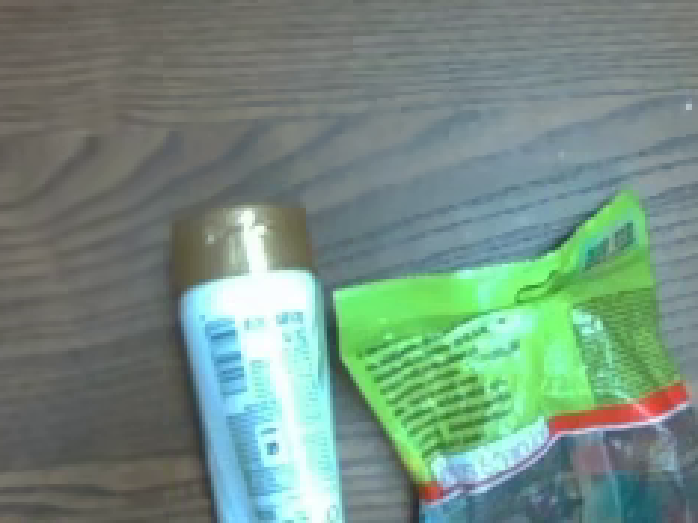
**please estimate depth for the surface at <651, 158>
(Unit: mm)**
390 mm

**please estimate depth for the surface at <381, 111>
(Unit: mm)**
394 mm

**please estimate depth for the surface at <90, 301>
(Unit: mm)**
383 mm

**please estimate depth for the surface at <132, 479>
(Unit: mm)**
372 mm

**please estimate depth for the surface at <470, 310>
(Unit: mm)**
325 mm

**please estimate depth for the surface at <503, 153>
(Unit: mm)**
391 mm

